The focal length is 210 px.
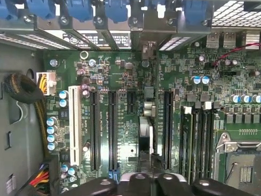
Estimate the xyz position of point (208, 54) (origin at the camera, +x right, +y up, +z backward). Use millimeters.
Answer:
(86, 48, -227)

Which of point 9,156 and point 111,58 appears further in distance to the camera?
point 111,58

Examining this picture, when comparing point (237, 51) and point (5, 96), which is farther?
point (237, 51)

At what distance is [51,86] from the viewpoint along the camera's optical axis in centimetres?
22.2

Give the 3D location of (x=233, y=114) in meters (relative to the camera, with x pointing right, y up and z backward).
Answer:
(0.117, -0.019, -0.234)

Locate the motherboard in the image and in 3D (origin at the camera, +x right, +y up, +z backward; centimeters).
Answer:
(125, 72), at (-0.6, 2.8, -23.3)

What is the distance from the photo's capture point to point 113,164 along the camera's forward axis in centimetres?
24.3

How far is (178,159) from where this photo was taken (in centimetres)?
24.1

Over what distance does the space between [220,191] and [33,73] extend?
204 mm

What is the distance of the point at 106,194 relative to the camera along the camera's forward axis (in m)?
0.094

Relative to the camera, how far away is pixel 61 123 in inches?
9.36

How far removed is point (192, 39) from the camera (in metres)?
0.145

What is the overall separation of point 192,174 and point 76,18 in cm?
21.1

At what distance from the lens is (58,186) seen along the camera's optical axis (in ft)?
0.783

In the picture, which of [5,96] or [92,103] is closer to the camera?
[5,96]

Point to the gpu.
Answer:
(147, 135)

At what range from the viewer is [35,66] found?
22.5 cm

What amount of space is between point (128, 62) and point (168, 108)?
0.066 m

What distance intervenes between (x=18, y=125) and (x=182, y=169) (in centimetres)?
18.0
